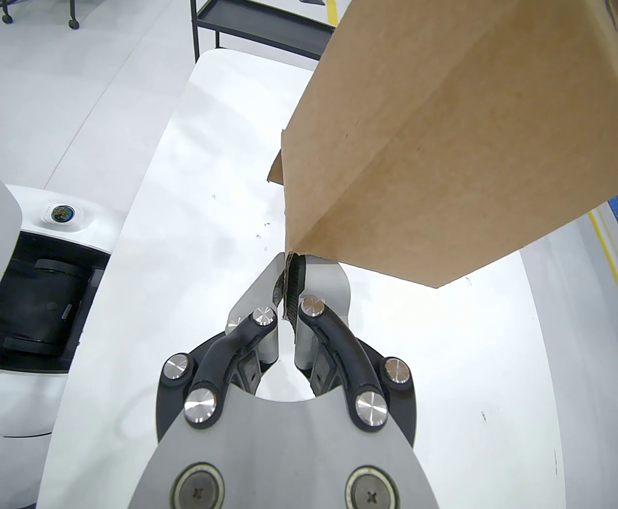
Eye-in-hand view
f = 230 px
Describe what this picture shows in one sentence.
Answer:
A grey and black two-fingered gripper holds the edge of a brown cardboard box over a white table, with a black cart and a pale tiled floor in the background.
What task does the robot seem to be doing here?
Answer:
Gripping a cardboard box
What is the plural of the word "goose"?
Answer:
Geese
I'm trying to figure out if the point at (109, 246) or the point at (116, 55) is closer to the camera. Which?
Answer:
The point at (109, 246)
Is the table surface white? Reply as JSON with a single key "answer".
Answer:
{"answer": "yes"}
